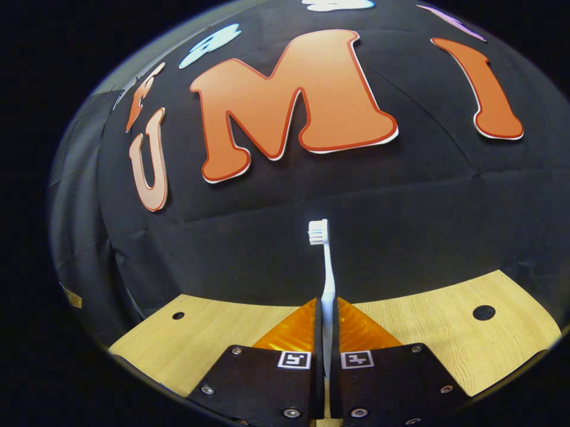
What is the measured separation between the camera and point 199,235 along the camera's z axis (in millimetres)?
435

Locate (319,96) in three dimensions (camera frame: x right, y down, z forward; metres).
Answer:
(0.042, -0.203, 0.236)

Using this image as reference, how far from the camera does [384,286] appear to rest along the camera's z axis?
0.328 meters

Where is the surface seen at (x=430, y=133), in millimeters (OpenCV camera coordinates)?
(209, -143, 199)

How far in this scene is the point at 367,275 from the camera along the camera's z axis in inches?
12.94

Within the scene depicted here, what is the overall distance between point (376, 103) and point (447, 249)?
0.321m

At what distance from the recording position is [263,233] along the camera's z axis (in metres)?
0.363

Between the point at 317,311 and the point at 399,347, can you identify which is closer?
the point at 399,347

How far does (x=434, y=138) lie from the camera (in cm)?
19.9

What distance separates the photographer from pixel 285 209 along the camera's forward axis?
0.327 m

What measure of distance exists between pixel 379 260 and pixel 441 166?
22.0 cm

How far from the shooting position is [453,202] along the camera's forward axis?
220mm

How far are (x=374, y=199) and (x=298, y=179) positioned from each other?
12.5 centimetres

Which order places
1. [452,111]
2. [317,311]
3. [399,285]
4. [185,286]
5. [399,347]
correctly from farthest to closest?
1. [185,286]
2. [399,285]
3. [452,111]
4. [317,311]
5. [399,347]

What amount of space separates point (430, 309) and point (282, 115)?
1.606 ft

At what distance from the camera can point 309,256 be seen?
0.352 meters

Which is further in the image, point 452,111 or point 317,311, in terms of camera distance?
point 452,111
